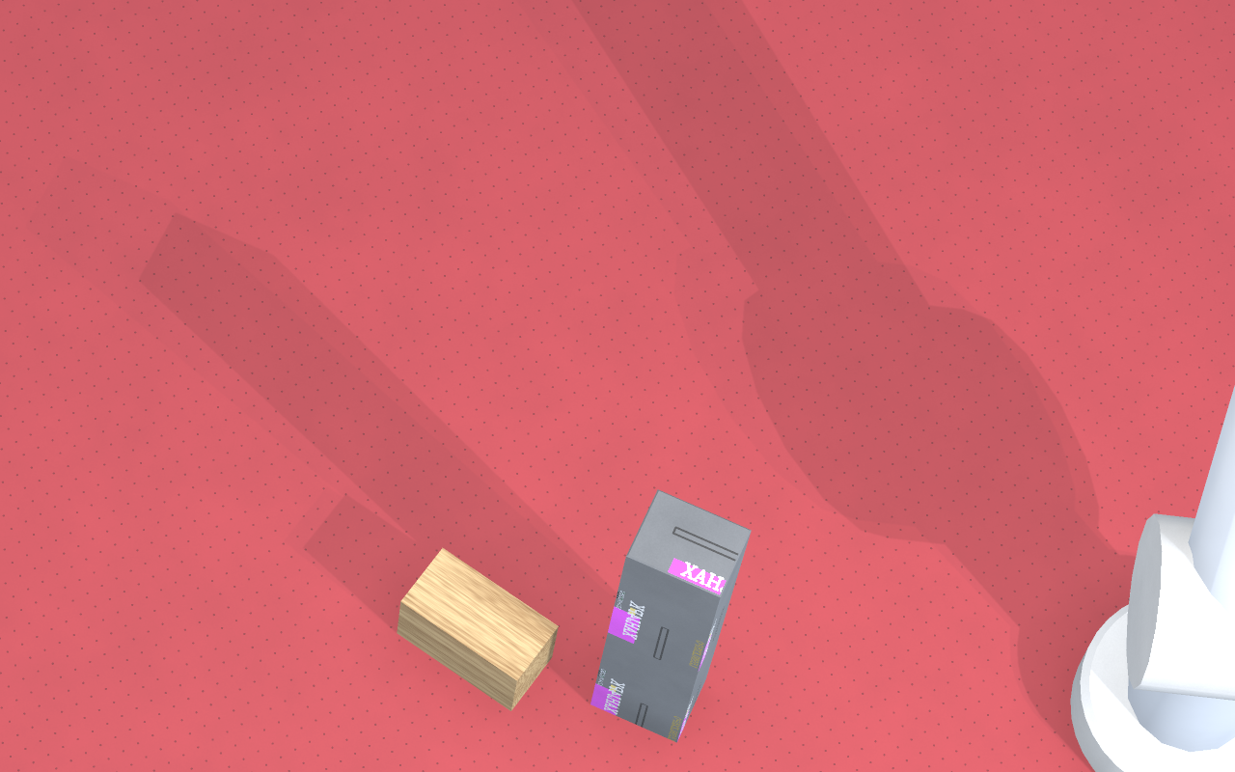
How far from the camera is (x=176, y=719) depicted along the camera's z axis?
86.22 inches

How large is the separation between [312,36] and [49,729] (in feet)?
1.390

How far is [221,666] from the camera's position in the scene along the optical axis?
2.204 meters

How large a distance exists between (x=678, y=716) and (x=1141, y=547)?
248mm

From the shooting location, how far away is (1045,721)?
223.2cm

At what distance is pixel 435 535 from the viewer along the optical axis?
2245 millimetres

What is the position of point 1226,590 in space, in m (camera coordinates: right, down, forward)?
(0.290, 0.097, 2.059)

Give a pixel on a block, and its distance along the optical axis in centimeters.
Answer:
(477, 629), 217.8 centimeters

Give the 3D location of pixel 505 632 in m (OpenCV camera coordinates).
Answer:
(-0.057, 0.124, 2.178)

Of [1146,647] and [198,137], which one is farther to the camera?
[198,137]

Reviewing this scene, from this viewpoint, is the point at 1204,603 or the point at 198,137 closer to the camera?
the point at 1204,603

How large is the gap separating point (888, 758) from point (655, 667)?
15.5cm

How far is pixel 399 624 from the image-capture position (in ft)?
7.243

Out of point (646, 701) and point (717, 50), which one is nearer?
point (646, 701)

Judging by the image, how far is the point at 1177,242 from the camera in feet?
7.729

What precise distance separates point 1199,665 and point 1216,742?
124mm

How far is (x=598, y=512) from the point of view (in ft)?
7.409

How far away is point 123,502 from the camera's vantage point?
7.339 feet
